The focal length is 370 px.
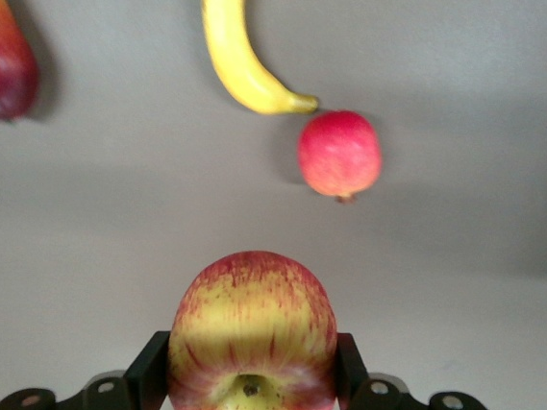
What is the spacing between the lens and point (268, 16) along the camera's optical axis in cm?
34.1

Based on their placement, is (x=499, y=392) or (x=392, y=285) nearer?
(x=392, y=285)

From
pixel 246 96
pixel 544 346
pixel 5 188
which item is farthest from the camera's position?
pixel 544 346

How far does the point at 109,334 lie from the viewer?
46.9cm

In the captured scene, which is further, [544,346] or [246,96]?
[544,346]

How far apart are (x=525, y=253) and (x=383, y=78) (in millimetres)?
262

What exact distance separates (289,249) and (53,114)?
11.03 inches

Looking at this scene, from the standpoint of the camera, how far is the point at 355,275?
433 millimetres

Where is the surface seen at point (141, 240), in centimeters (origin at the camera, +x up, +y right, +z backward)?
(-4.1, -14.9, -42.1)

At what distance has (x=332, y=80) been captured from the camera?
0.359 m

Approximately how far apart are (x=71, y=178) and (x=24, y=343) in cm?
24.8

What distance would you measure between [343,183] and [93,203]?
0.885ft

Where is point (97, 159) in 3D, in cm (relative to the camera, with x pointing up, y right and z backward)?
(4.7, -18.3, -38.9)

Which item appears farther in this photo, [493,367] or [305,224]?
[493,367]

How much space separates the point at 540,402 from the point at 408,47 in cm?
51.3

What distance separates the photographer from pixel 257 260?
0.153 metres

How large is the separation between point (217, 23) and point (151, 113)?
11.4 cm

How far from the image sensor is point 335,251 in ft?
1.386

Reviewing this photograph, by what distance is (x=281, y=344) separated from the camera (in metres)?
0.124

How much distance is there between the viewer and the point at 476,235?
413 millimetres

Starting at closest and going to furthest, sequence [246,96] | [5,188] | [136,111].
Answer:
[246,96]
[136,111]
[5,188]

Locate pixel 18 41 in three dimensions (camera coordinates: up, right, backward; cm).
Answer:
(13.8, -21.5, -31.9)

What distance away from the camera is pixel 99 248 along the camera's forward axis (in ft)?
1.395
